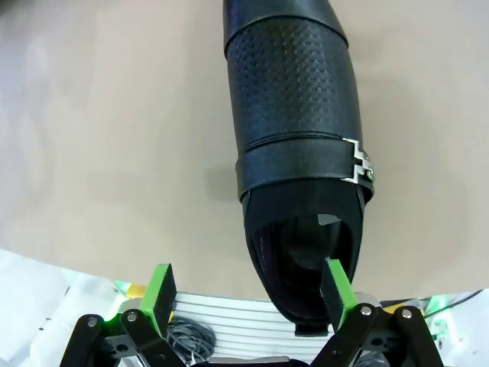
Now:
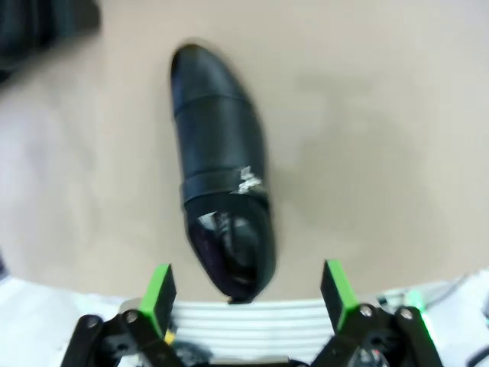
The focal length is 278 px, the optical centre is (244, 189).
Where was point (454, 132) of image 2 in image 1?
out of view
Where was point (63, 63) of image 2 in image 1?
out of view
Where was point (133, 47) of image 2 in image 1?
out of view
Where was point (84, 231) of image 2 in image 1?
[73, 199]
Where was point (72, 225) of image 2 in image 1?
[58, 191]
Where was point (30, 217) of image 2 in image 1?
[7, 177]
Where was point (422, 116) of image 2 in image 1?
out of view
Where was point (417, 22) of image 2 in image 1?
out of view
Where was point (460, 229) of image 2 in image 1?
out of view
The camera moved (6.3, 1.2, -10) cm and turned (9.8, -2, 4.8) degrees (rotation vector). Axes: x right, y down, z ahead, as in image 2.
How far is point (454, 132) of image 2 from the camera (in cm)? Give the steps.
Match in image 1: out of view, so can't triangulate
Depth: about 25.7 cm
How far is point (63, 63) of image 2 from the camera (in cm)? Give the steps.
Match in image 1: out of view, so can't triangulate
Depth: about 31.0 cm
